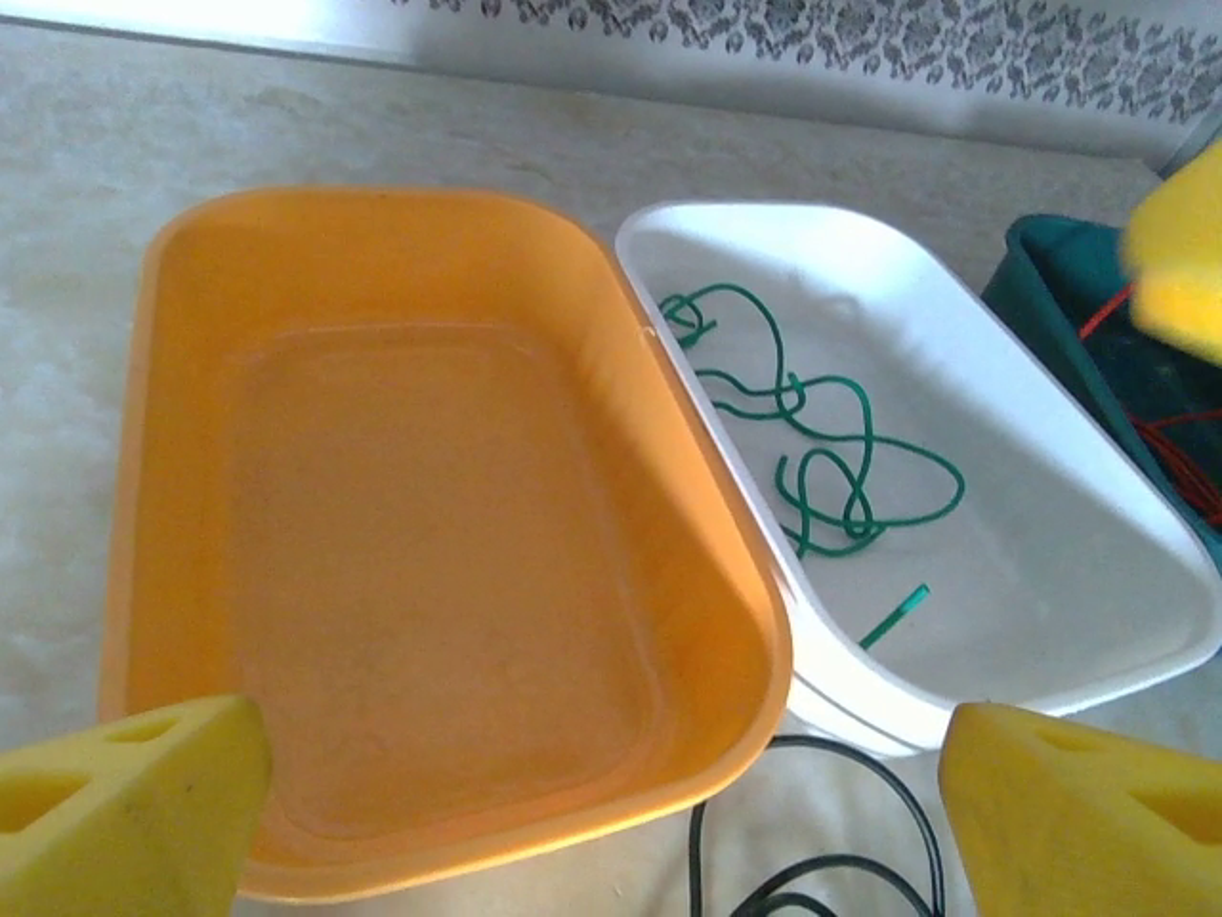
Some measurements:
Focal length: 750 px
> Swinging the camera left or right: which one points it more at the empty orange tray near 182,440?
left
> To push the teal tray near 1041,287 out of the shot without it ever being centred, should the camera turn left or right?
left
